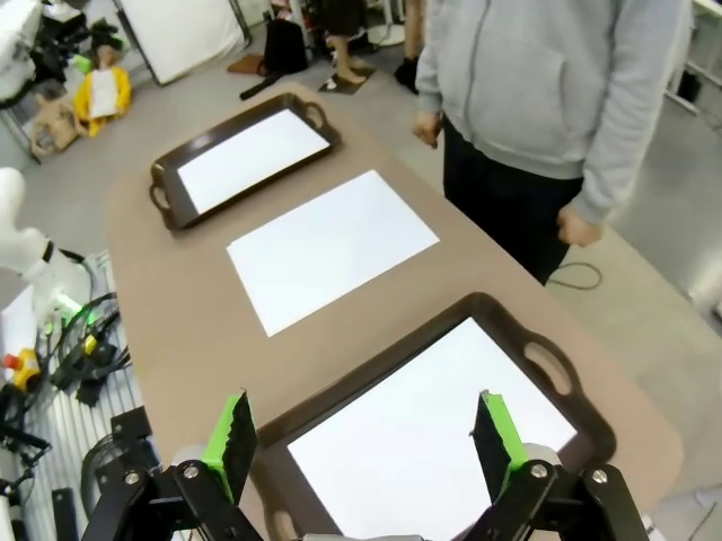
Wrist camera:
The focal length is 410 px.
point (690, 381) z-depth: 47.9 in
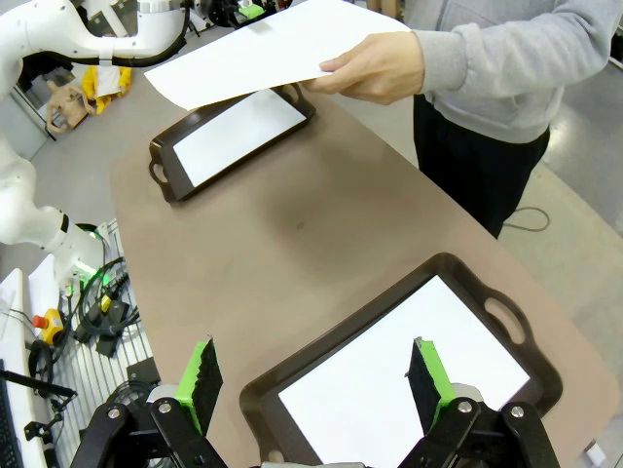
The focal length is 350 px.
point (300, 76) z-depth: 14.6 in
